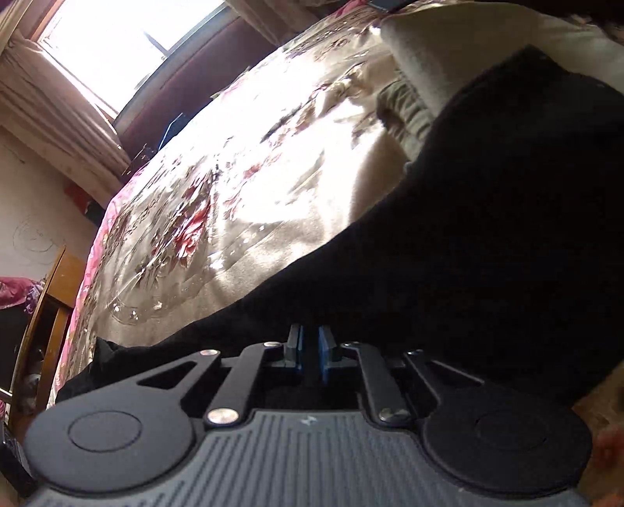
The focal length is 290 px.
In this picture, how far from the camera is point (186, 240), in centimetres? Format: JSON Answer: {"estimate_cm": 37.3}
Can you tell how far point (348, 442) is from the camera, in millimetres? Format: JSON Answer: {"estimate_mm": 48}
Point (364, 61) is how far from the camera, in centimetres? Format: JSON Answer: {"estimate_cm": 33.2}
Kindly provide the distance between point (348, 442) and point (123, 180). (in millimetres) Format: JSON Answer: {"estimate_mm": 2450}
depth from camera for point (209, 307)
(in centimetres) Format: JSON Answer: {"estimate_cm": 26.4}
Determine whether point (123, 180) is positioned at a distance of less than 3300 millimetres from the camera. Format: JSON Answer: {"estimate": true}
